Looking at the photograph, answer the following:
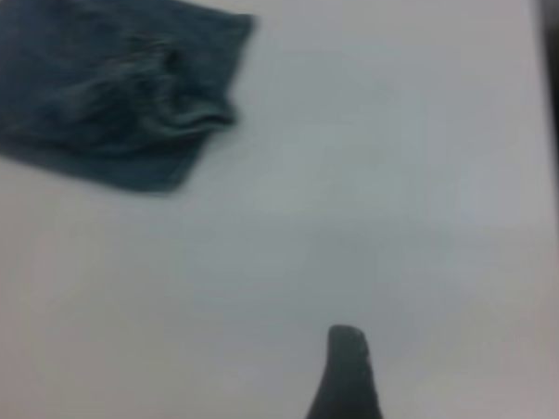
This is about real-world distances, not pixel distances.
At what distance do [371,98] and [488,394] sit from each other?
0.963 feet

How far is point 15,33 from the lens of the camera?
0.575 m

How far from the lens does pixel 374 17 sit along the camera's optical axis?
24.79 inches

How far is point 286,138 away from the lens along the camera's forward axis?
20.99 inches

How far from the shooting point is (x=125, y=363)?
0.416 meters

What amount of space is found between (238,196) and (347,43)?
227 mm

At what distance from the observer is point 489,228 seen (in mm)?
480

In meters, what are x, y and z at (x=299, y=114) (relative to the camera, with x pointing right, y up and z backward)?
(0.020, 0.093, -0.551)

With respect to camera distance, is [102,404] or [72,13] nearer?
[102,404]

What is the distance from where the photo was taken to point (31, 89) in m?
0.540

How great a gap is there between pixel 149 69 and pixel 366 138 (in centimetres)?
21.1

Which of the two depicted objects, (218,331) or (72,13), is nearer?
(218,331)

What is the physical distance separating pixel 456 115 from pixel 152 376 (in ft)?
1.198

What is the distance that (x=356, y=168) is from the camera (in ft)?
1.688

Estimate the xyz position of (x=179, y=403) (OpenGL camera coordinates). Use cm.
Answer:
(-7.1, -13.8, -40.1)

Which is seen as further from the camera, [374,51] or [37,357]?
[374,51]

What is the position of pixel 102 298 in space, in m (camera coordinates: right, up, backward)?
(-0.139, -0.070, -0.444)

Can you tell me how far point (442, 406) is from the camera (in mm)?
402

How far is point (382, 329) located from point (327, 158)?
0.556 feet

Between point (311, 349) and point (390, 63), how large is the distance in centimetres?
32.0

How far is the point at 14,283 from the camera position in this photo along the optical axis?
1.484 feet
